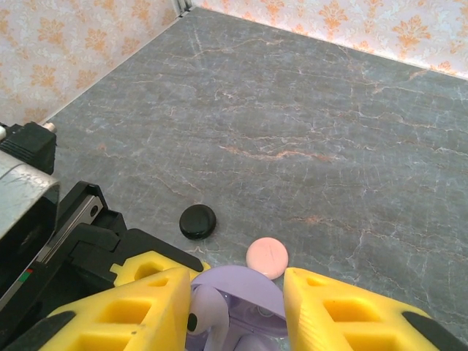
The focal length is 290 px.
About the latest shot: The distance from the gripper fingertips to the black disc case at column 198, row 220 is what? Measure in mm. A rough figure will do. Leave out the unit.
285
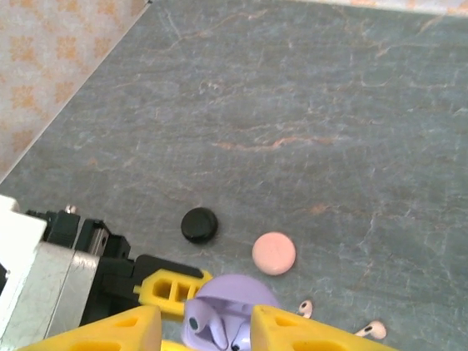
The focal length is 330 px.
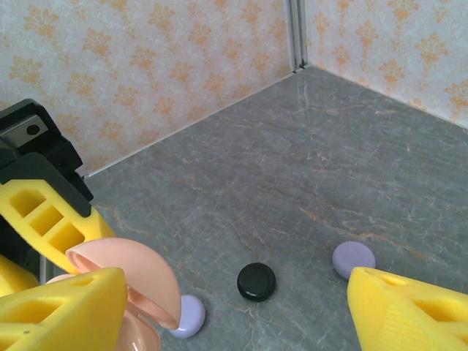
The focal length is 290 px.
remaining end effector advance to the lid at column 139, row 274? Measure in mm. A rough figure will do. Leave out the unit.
5
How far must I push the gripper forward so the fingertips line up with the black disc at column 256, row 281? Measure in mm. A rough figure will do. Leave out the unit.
189
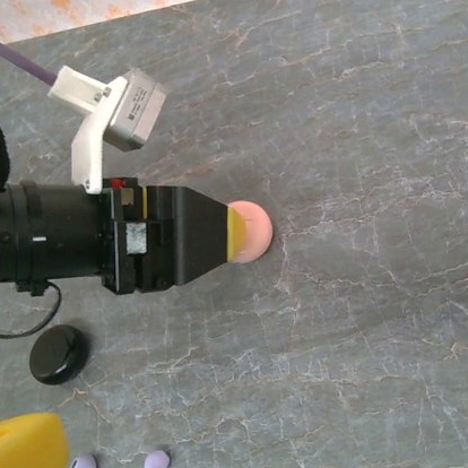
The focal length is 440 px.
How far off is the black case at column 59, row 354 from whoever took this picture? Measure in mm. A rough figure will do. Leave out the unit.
349
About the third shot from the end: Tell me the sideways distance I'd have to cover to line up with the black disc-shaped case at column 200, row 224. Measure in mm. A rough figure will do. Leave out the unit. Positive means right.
-6
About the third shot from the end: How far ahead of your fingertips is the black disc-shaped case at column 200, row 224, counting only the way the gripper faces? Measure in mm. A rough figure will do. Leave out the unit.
291
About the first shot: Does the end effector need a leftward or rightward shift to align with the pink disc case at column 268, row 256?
right
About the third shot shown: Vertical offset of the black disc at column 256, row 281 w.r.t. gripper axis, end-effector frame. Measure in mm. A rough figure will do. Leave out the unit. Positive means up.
-202
